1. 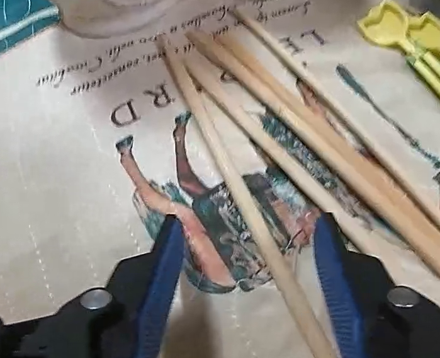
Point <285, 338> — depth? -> I'd say 118 millimeters.
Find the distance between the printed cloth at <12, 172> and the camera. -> Estimated at 159 millimeters.
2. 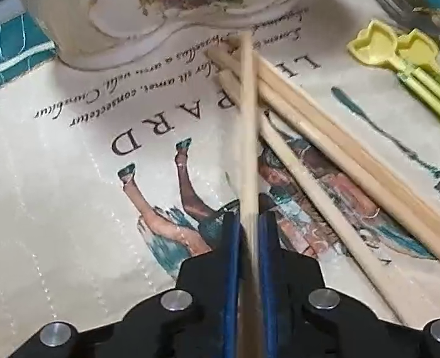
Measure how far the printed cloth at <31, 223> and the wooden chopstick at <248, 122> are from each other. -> 102 millimeters or so.
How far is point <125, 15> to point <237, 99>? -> Looks like 71 millimeters.
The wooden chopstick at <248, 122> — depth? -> Close to 157 millimeters.
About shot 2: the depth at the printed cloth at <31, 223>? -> Estimated at 152 millimeters.
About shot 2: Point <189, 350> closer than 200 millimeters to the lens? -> Yes.
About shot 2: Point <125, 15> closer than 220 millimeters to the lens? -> Yes.
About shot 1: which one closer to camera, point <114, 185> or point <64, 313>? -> Point <64, 313>, by the look of it.
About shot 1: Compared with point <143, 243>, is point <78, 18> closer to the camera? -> No.
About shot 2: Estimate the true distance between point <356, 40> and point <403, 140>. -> My estimate is 68 millimeters.
